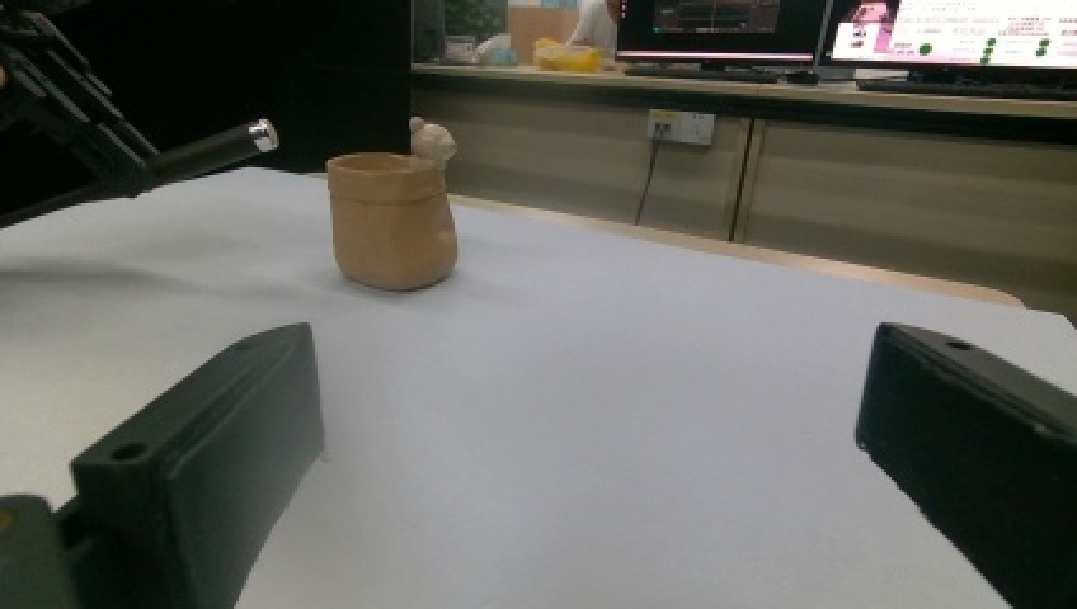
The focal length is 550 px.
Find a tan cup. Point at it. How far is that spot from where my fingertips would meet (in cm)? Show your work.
Where the fingertips would meet: at (581, 336), depth ≈ 11.2 cm
Tan cup: at (394, 232), depth ≈ 34.6 cm
Forward = object depth - fingertip depth = 34.6 - 11.2 = 23.4 cm
Right of the fingertips ≈ -9.8 cm
Down from the fingertips ≈ -5.2 cm
Distance = √(forward² + right² + down²) = √(23.4² + (-9.8)² + (-5.2)²) = 25.9 cm
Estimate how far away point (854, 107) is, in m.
1.254
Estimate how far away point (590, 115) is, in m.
1.537
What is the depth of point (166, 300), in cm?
34.3
